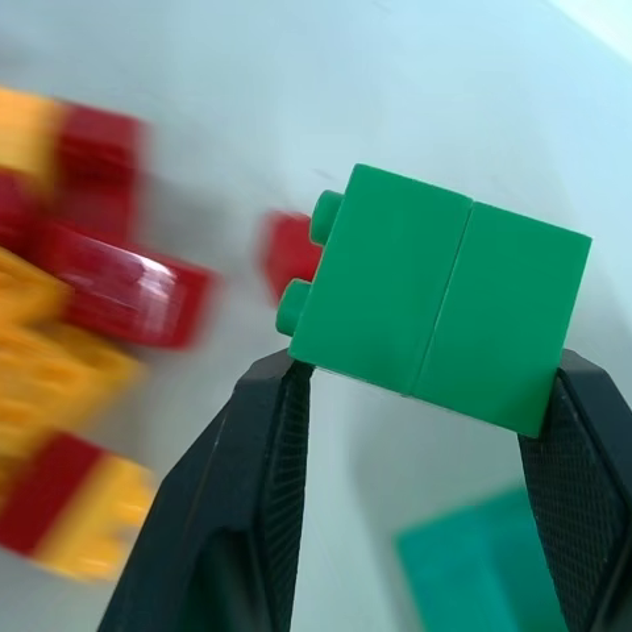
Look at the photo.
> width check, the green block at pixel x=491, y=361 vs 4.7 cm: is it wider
Nope.
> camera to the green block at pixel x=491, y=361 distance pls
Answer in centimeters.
7.9
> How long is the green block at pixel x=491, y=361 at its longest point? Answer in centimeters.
3.3
